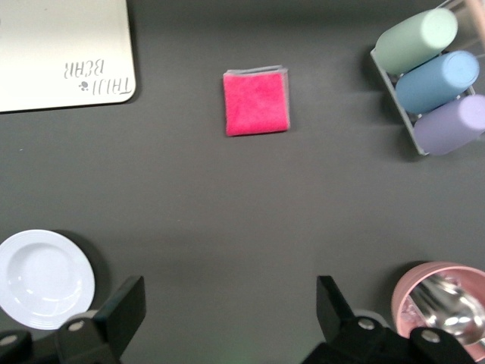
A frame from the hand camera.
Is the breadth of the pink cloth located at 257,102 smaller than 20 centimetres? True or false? true
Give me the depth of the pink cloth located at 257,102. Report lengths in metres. 0.548
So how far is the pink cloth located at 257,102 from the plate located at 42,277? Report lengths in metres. 0.591
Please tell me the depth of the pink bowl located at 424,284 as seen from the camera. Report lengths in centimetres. 57.3
